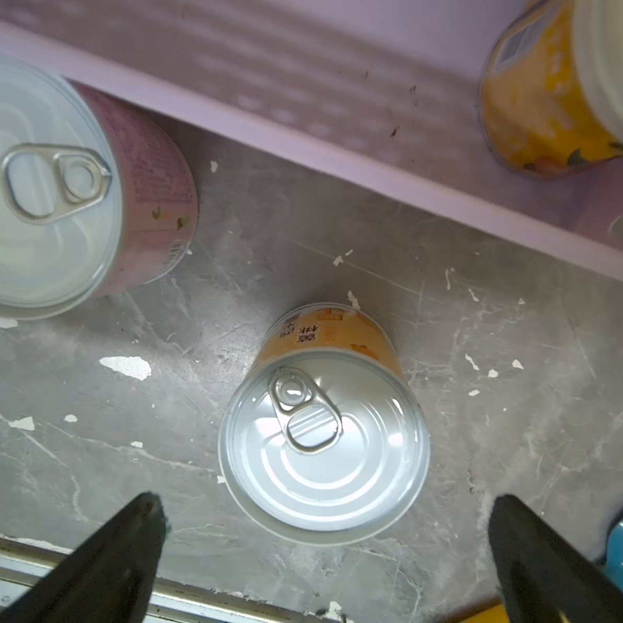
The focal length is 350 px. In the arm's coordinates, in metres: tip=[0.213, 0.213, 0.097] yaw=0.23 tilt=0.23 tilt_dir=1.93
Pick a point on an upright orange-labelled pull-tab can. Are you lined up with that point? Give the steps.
Upright orange-labelled pull-tab can: pixel (323, 458)
Spot straight below the gripper: (325, 439)
Gap right in the image ≈ -0.001 m
Gap up in the image ≈ -0.008 m
Image right, in the arm's axes = (cos(yaw), sin(yaw)) = (cos(0.23), sin(0.23)) = (0.974, 0.228)
Image up, in the arm's axes = (-sin(yaw), cos(yaw)) = (-0.228, 0.974)
Move = gap right * image right + gap up * image up = -0.001 * (0.974, 0.228) + (-0.008) * (-0.228, 0.974) = (0.001, -0.008) m
New position = tip + move = (0.213, 0.213) + (0.001, -0.008) = (0.214, 0.205) m
Distance to move = sqrt(0.001^2 + (-0.008)^2) = 0.008 m
Lined up (within 0.02 m)? 0.008 < 0.02, so yes
